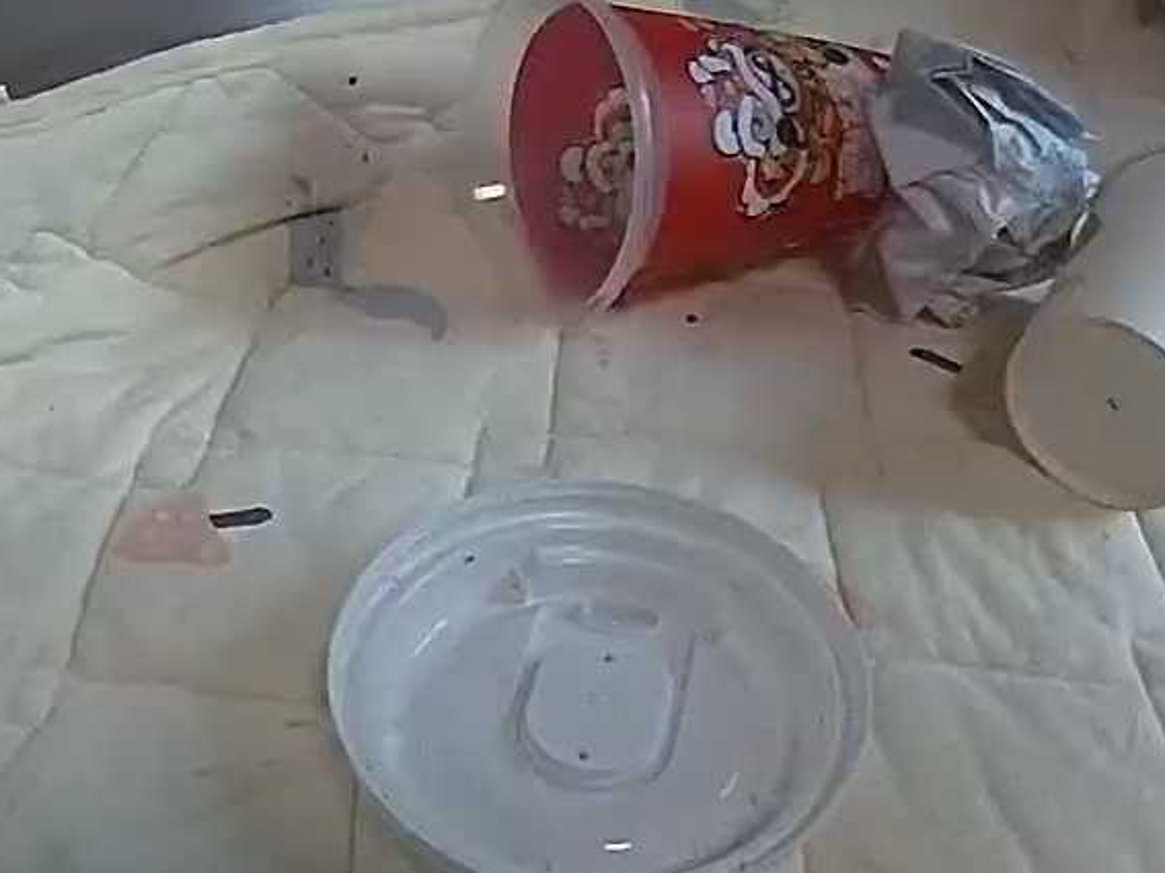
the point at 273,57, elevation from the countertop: 2.3in.
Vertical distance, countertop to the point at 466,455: 0.0in.
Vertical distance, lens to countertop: 7.3in.
